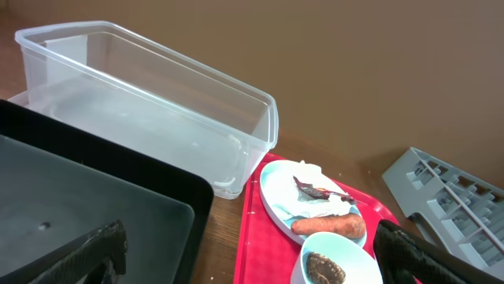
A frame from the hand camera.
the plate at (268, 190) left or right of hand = right
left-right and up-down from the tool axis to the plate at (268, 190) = 2.3 centimeters to the right / 14.8 centimeters down
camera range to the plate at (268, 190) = 36.3 centimeters
